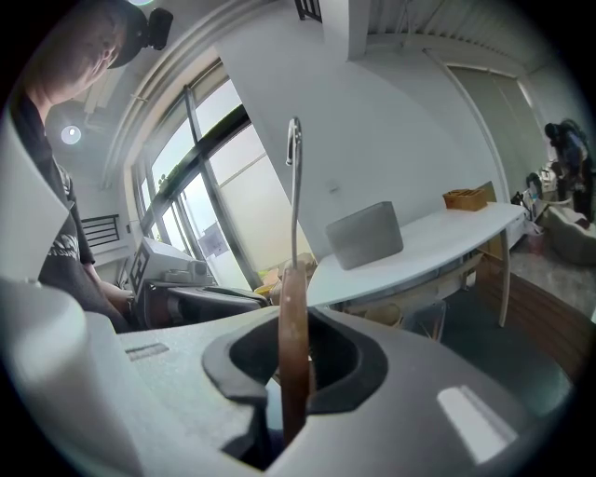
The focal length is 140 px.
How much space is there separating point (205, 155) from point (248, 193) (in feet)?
3.078

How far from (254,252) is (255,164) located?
109.6 cm

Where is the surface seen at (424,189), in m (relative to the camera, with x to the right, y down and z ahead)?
(1.035, -0.385, 0.901)

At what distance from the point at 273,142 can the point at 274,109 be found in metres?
0.354

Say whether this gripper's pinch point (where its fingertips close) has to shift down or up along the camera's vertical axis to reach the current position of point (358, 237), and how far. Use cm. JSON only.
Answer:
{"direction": "up", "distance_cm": 4.9}

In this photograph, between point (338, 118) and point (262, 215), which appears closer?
point (338, 118)

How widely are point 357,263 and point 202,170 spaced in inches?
86.38

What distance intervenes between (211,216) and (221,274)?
0.877m

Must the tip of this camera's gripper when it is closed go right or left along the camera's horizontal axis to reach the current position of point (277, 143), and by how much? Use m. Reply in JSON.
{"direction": "left", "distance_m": 0.183}

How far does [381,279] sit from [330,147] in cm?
104.4

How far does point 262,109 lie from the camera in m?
1.058

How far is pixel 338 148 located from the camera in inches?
39.85

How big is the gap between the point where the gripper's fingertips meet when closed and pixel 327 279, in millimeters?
655

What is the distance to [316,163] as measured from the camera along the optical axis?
1074 millimetres

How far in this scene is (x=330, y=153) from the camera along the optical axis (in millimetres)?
1034

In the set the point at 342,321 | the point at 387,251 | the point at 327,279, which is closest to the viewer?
the point at 342,321

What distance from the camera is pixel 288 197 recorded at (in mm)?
1173

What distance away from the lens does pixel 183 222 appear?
1910mm

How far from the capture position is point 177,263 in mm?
138

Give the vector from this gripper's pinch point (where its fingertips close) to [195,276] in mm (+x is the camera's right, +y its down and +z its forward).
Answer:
(-124, -2, 45)

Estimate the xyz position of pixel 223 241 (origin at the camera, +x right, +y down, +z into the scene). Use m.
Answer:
(-1.042, 0.078, 1.824)

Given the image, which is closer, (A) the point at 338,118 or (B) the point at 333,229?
(B) the point at 333,229

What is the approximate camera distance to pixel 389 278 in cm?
46.0

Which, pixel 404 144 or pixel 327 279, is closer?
pixel 327 279

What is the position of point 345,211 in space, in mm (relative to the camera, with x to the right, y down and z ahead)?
(383, -204, 1099)

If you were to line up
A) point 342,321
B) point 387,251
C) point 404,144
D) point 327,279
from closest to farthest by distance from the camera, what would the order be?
point 342,321, point 387,251, point 327,279, point 404,144

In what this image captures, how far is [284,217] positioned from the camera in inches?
62.85
